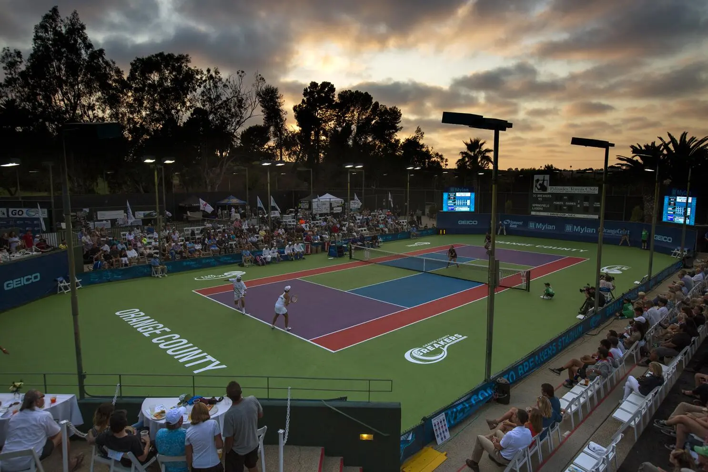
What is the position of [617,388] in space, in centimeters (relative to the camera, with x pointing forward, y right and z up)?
(1146, 688, -399)

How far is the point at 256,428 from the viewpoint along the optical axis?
252 inches

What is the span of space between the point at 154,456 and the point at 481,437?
564cm

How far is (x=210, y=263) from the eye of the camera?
1103 inches

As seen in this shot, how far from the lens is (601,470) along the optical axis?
22.6 feet

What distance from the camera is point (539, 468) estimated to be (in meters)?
8.27

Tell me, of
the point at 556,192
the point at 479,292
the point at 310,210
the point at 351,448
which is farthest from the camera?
the point at 310,210

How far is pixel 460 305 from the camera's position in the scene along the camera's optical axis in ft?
65.0

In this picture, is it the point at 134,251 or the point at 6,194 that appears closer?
the point at 134,251

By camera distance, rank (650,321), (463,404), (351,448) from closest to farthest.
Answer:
(351,448) < (463,404) < (650,321)

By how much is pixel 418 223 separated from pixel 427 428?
38964 millimetres

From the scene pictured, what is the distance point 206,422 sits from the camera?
20.1 ft

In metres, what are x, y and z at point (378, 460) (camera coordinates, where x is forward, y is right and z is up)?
(7.90, 0.44, -4.04)

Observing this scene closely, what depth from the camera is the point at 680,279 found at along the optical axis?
18.9 meters

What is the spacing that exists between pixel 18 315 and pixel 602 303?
24569mm

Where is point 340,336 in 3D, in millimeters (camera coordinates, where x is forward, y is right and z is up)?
(16062, -497, -3672)

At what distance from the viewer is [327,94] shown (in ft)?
230

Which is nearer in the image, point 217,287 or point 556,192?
point 217,287

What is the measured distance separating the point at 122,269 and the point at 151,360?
487 inches

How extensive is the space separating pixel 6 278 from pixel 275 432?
17.0 metres

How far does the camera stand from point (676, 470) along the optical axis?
6.83 meters

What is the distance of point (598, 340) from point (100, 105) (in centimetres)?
5347

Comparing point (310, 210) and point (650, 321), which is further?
point (310, 210)
